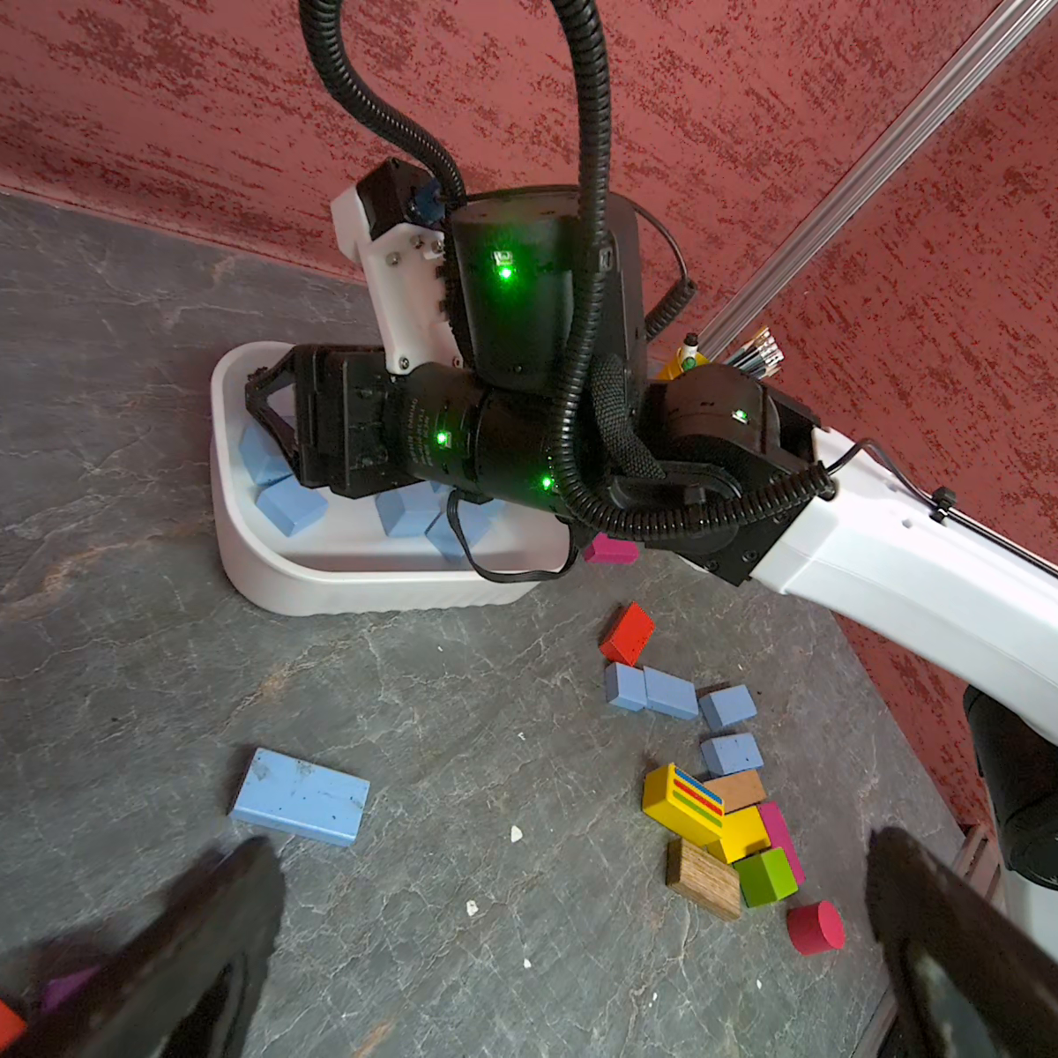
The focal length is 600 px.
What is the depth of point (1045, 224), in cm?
67.9
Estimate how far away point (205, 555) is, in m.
0.346
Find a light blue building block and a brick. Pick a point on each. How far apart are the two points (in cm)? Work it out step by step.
Light blue building block: pixel (302, 799), depth ≈ 29.8 cm
Brick: pixel (726, 707), depth ≈ 54.7 cm
Gap across the image ≈ 27.7 cm
Depth gap = 54.7 − 29.8 = 24.9 cm
Straight-line distance = √(gap across the image² + depth gap²) = √(27.7² + 24.9²) = 37.2 cm
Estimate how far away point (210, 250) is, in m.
0.471
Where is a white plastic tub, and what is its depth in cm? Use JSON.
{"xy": [326, 582], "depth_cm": 31.2}
